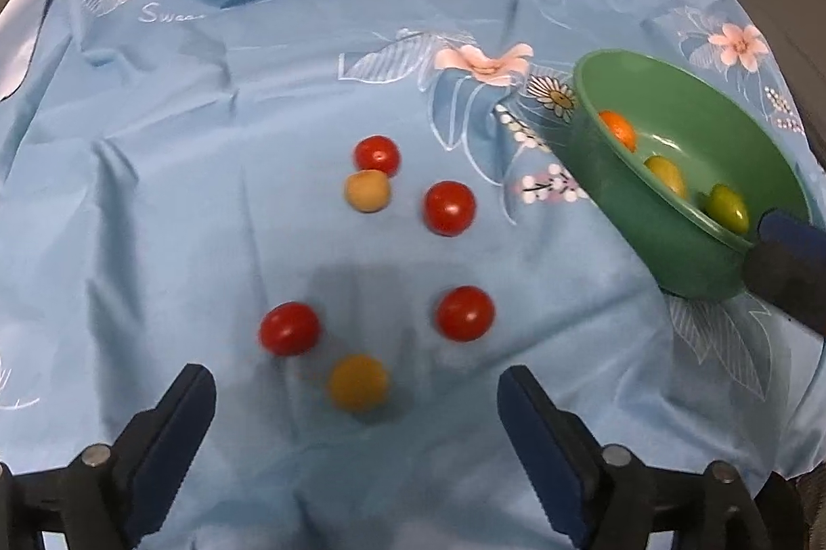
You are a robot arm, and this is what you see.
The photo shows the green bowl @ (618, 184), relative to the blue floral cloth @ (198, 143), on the right.
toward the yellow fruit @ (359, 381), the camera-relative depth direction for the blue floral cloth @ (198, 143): closer
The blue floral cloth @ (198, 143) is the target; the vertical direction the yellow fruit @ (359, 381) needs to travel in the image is up.
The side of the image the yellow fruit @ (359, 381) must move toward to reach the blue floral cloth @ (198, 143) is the left.
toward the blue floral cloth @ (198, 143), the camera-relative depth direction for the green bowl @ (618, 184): farther
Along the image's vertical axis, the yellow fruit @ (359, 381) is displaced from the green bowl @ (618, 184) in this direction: down.
